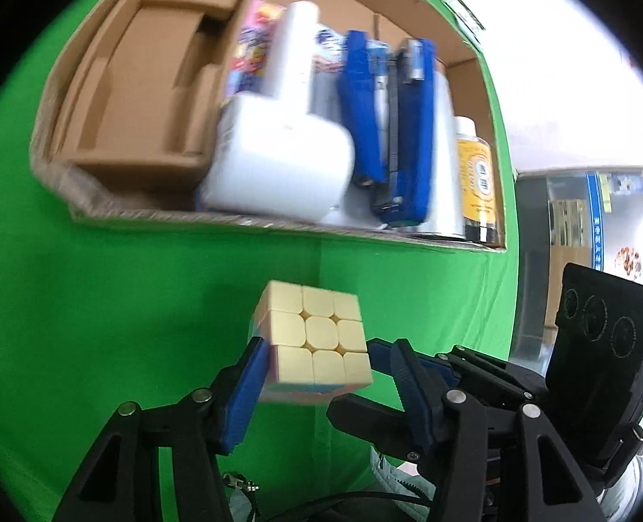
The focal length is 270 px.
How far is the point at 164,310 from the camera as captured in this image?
16.2cm

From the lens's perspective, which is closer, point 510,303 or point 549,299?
point 510,303

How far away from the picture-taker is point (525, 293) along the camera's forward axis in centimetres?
189.9

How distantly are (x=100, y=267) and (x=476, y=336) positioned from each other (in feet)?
1.812

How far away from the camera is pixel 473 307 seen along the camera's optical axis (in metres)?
0.420

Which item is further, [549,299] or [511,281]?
[549,299]

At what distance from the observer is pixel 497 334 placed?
0.509 metres

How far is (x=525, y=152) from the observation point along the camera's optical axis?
4.886 ft

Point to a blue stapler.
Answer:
(398, 130)

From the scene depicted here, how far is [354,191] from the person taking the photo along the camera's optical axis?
0.201 meters

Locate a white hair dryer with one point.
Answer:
(284, 153)

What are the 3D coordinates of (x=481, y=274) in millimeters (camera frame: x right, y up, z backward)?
(293, -23, -433)

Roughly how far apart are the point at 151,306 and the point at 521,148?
2.214 m

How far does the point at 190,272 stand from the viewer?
173 millimetres

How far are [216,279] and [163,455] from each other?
15.9 centimetres

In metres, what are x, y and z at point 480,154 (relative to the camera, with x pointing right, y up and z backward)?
(0.176, 0.121, -0.246)

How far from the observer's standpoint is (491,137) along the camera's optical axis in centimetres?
31.7

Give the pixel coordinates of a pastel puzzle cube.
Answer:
[315, 341]

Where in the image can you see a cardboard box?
[123,99]

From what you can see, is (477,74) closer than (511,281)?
Yes

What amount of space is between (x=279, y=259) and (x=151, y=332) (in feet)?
0.372
